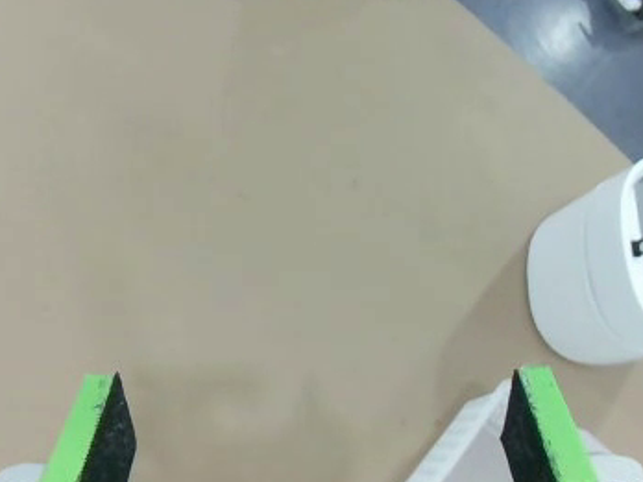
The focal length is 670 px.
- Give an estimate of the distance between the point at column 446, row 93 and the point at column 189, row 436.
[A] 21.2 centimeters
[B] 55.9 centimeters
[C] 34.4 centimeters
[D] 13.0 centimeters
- [C]
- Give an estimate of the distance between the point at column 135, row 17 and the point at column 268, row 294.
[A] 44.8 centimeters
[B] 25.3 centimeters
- [B]
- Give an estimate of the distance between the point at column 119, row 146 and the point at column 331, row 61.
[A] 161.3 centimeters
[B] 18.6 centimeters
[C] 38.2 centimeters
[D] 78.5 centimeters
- [B]
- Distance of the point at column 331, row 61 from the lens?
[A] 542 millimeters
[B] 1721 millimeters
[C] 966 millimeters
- [A]
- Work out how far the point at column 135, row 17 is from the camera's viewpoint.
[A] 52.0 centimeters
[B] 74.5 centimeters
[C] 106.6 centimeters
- [A]
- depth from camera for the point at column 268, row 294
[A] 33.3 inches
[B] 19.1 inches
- [B]
